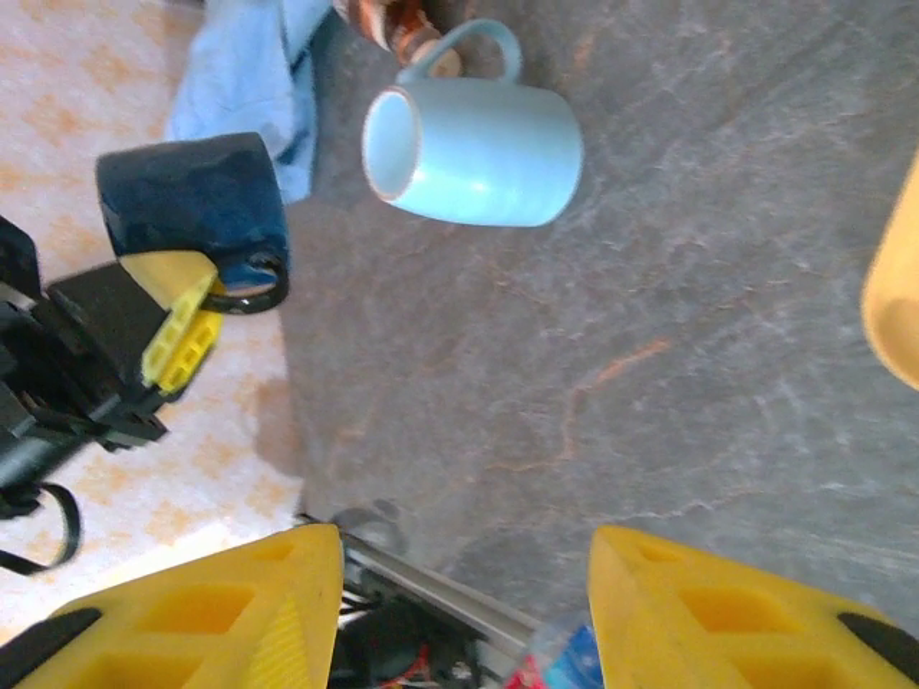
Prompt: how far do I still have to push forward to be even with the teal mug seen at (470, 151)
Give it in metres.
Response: 0.225 m.

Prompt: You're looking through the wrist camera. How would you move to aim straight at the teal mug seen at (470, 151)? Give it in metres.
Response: Right: 0.002 m; up: 0.034 m.

